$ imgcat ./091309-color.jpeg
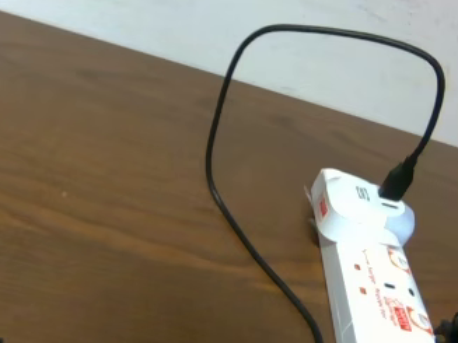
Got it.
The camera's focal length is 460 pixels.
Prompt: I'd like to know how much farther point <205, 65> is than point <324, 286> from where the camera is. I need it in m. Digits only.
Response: 0.268

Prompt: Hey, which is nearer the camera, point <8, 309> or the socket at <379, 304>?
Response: point <8, 309>

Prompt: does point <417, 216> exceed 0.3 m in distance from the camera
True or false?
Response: true

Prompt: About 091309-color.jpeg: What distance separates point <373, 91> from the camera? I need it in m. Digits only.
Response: 0.609

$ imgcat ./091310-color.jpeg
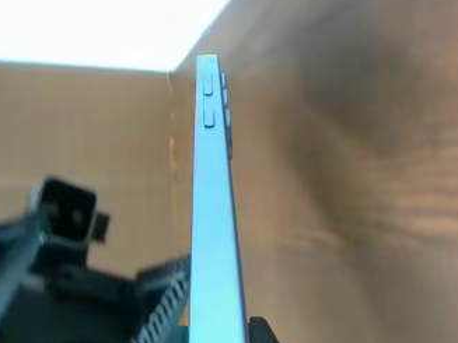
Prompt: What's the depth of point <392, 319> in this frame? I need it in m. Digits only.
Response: 0.358

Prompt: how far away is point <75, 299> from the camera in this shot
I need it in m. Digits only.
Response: 0.273

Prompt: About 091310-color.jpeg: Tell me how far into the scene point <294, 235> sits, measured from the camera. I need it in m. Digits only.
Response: 0.491

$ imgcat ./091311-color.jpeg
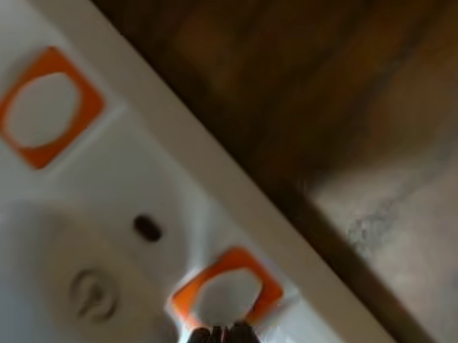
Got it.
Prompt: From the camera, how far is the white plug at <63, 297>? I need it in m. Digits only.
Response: 0.072

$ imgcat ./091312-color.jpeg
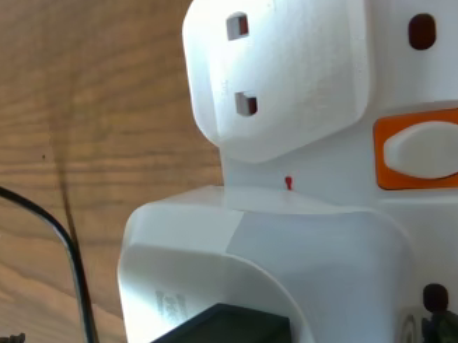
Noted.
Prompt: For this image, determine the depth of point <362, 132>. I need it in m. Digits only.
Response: 0.099

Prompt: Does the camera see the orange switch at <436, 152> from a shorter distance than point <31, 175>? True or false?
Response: true

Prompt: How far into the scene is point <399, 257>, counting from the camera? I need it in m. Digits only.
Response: 0.082

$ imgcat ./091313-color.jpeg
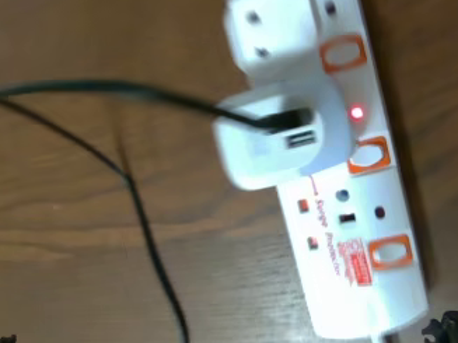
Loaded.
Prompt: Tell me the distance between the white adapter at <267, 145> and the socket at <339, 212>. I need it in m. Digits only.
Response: 0.061

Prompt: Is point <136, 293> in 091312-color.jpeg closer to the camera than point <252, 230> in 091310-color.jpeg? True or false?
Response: true

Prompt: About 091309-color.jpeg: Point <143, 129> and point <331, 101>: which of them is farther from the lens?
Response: point <331, 101>

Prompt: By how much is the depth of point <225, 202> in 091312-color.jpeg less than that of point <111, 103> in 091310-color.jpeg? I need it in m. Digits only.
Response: 0.756

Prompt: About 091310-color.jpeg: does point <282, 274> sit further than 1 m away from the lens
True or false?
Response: false

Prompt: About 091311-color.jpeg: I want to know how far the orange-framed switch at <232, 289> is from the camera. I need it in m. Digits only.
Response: 0.097

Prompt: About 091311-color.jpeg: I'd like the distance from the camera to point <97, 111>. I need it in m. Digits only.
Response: 0.089

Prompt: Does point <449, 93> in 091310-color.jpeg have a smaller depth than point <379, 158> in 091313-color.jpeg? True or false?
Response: false

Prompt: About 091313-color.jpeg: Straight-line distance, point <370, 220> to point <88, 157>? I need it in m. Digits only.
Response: 0.216

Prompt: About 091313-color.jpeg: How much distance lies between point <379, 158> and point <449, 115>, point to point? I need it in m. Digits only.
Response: 0.045

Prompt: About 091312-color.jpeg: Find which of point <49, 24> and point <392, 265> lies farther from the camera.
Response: point <49, 24>

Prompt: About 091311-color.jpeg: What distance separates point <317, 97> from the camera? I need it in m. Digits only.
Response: 0.095

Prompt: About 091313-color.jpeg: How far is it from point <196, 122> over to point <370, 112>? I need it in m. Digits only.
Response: 0.116

